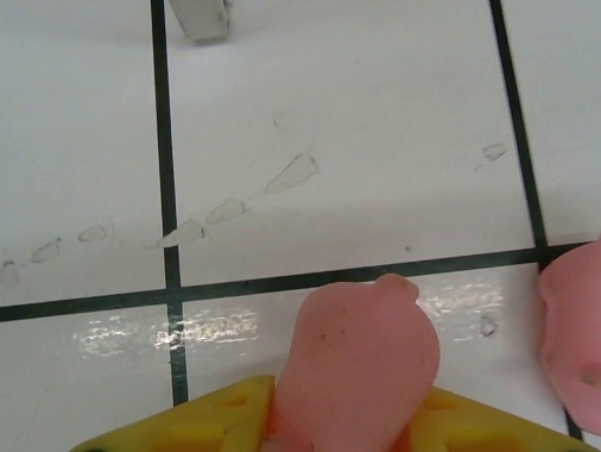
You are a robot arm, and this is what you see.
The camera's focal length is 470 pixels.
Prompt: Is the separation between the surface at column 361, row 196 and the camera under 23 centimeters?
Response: Yes

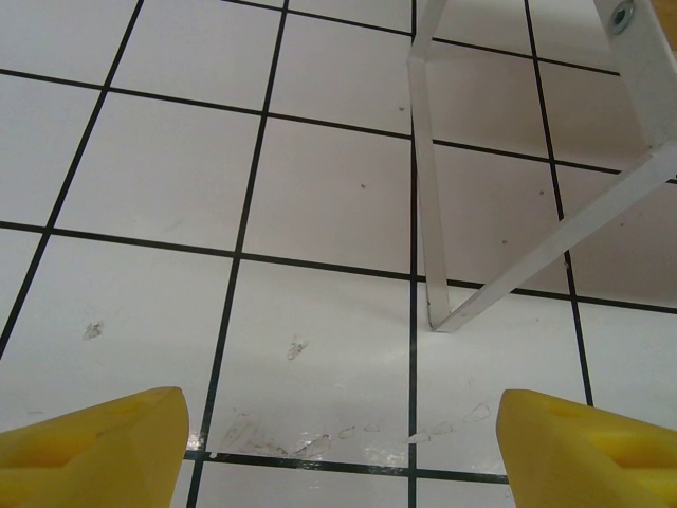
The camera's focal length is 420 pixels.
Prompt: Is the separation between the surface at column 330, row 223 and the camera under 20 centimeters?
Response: No

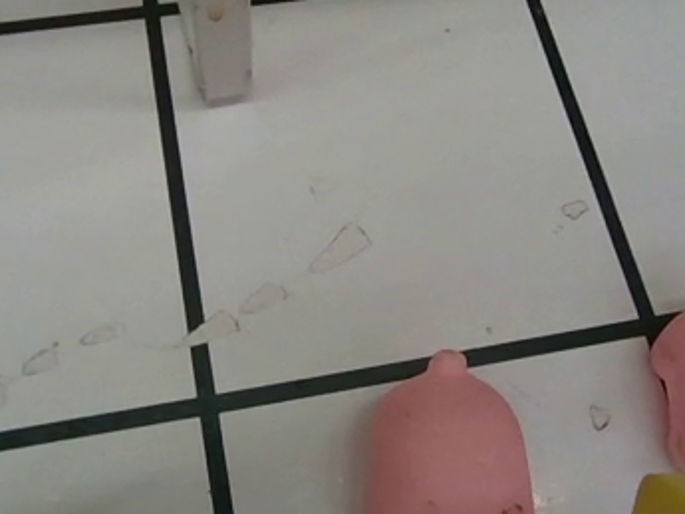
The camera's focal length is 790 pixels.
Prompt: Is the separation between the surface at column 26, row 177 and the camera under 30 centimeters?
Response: Yes

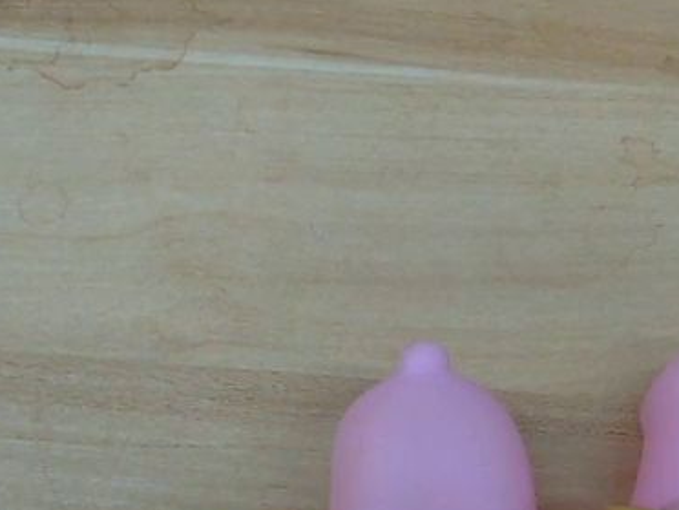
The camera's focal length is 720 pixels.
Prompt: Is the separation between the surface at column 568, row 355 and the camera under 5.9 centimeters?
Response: No

